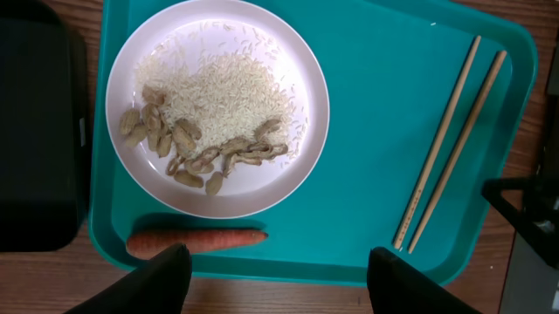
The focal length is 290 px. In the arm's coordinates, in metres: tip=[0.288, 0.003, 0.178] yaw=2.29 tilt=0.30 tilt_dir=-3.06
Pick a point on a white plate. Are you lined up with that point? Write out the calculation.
White plate: at (204, 26)
Going straight down, the gripper lands at: (245, 155)
Offset right in the image ≈ -0.032 m
Offset up in the image ≈ 0.109 m
Image right, in the arm's axes = (cos(yaw), sin(yaw)) = (cos(2.29), sin(2.29)) = (-0.659, 0.752)
Image up, in the arm's axes = (-sin(yaw), cos(yaw)) = (-0.752, -0.659)
Move = offset right × image right + offset up × image up = -0.032 × (-0.659, 0.752) + 0.109 × (-0.752, -0.659) = (-0.061, -0.096) m
Goal = tip + move = (0.288, 0.003) + (-0.061, -0.096) = (0.227, -0.093) m
Length of the move = √((-0.061)² + (-0.096)²) = 0.114 m
Lined up (within 0.02 m)? 0.114 ≥ 0.02, so no
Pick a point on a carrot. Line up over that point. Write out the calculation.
Carrot: at (148, 242)
Going straight down, the gripper lands at: (245, 155)
Offset right in the image ≈ -0.088 m
Offset up in the image ≈ -0.077 m
Image right, in the arm's axes = (cos(yaw), sin(yaw)) = (cos(2.29), sin(2.29)) = (-0.659, 0.752)
Image up, in the arm's axes = (-sin(yaw), cos(yaw)) = (-0.752, -0.659)
Move = offset right × image right + offset up × image up = -0.088 × (-0.659, 0.752) + (-0.077) × (-0.752, -0.659) = (0.116, -0.015) m
Goal = tip + move = (0.288, 0.003) + (0.116, -0.015) = (0.404, -0.012) m
Length of the move = √(0.116² + (-0.015)²) = 0.117 m
Lined up before the move (within 0.02 m)? 0.117 ≥ 0.02, so no
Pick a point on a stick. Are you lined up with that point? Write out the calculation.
Stick: at (420, 186)
Going straight down, the gripper lands at: (245, 155)
Offset right in the image ≈ 0.190 m
Offset up in the image ≈ -0.041 m
Image right, in the arm's axes = (cos(yaw), sin(yaw)) = (cos(2.29), sin(2.29)) = (-0.659, 0.752)
Image up, in the arm's axes = (-sin(yaw), cos(yaw)) = (-0.752, -0.659)
Move = offset right × image right + offset up × image up = 0.190 × (-0.659, 0.752) + (-0.041) × (-0.752, -0.659) = (-0.094, 0.170) m
Goal = tip + move = (0.288, 0.003) + (-0.094, 0.170) = (0.194, 0.173) m
Length of the move = √((-0.094)² + 0.170²) = 0.194 m
Lined up (within 0.02 m)? 0.194 ≥ 0.02, so no
